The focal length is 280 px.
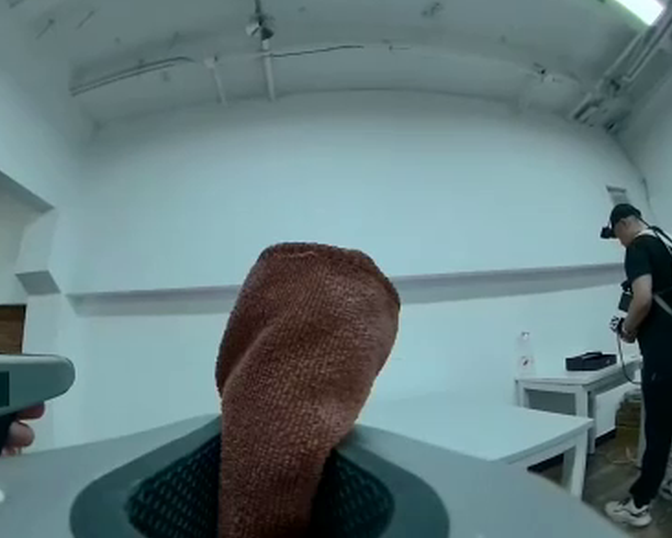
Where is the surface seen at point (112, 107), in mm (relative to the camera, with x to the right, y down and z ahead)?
(-1774, -1405, 1656)

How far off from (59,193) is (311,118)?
6.499ft

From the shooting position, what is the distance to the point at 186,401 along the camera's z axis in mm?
1396

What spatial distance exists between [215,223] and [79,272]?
1.058m

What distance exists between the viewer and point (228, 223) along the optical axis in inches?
63.69

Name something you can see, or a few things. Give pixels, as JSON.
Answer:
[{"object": "cloth", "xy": [291, 426]}]

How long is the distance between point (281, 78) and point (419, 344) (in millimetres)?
2096

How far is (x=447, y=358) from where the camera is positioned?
1641mm

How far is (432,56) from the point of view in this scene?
180.8 centimetres

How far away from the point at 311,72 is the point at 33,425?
10.706 ft

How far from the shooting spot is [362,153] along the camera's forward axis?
186.2 cm

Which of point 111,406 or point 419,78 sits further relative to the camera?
point 419,78

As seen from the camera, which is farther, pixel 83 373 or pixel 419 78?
pixel 419 78

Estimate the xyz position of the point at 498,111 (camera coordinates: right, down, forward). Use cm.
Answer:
(144.1, -133.6, 215.4)

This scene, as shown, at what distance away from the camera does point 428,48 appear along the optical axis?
1.679 meters

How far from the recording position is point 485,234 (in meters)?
1.773

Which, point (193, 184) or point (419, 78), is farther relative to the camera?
point (419, 78)

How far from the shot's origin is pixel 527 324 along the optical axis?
69.41 inches
